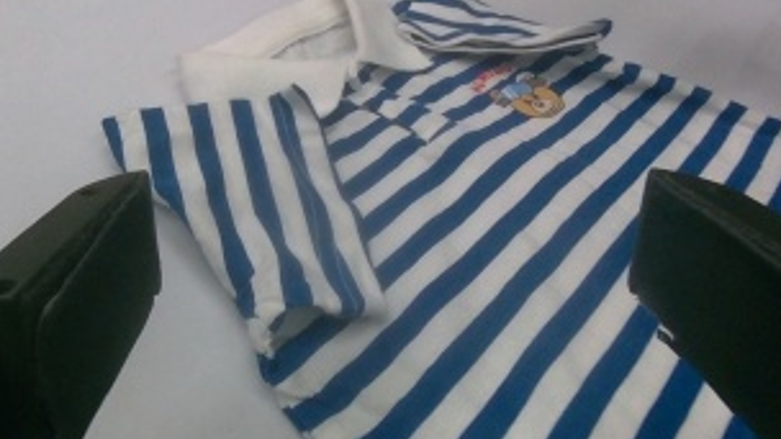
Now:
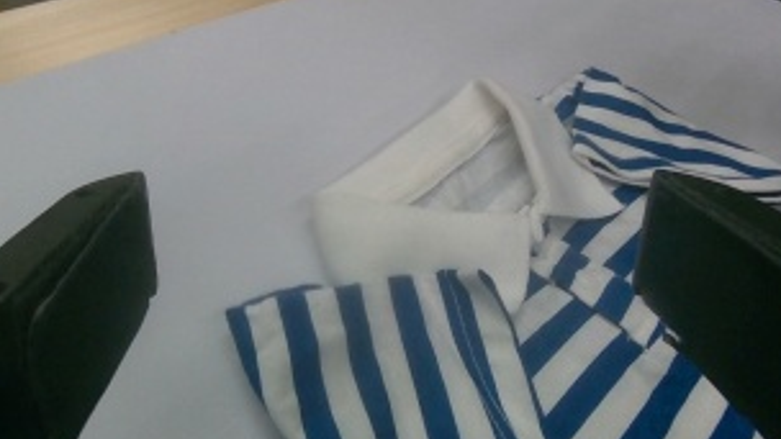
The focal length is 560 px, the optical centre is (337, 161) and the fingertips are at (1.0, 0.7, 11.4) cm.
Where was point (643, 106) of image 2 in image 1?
[463, 0]
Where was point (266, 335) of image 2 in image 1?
[130, 131]
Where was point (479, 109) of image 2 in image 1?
[326, 4]
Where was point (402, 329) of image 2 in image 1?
[237, 129]
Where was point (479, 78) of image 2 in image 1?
out of view
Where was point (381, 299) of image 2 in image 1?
[223, 112]
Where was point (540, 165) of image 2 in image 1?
[363, 33]
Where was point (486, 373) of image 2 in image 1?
[299, 153]
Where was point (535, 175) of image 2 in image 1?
[358, 39]
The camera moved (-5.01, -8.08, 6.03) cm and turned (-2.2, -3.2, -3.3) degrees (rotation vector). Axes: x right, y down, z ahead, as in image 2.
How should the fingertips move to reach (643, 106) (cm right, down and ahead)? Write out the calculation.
In image 1: (463, 0)
Lens distortion: small
Corrected for the turn = (463, 0) rotated by (2.2, 3.2, 3.3) degrees = (508, -17)
Shift in x = 508 − 643 = -135 px
Pixels from centre = 508 − 337 = 171 px
Depth = (focal length × move right − pixels from centre × move ahead) / shift = (560 × (-5.01) − 171 × 6.03) / (-135) = (-2805.6 − 1031.13) / (-135) = -3836.73 / (-135) = 28.4 cm
Right of the camera ≈ 15.7 cm
Down from the camera ≈ -2.8 cm
Offset = (right, down, depth) − fingertips = (15.7, -2.8, 28.4) − (1.0, 0.7, 11.4) = (14.7, -3.5, 17.0) cm
Between the fingers? no
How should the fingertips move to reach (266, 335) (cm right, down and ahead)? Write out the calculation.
In image 1: (130, 131)
Lens distortion: small
Corrected for the turn = (130, 131) rotated by (2.2, 3.2, 3.3) degrees = (167, 99)
Shift in y = 99 − 335 = -236 px
Pixels from centre = 99 − 161 = -62 px
Depth = (focal length × move down − pixels from centre × move ahead) / shift = (560 × (-8.08) − (-62) × 6.03) / (-236) = (-4524.8 − (-373.86)) / (-236) = -4150.94 / (-236) = 17.6 cm
Right of the camera = (x − centre x) × depth / focal length = (266 − 337) × 17.6 / 560 = -2.2 cm
Down from the camera = (y − centre y) × depth / focal length = (335 − 161) × 17.6 / 560 = 5.5 cm
Offset = (right, down, depth) − fingertips = (-2.2, 5.5, 17.6) − (1.0, 0.7, 11.4) = (-3.2, 4.8, 6.2) cm
Between the fingers? no
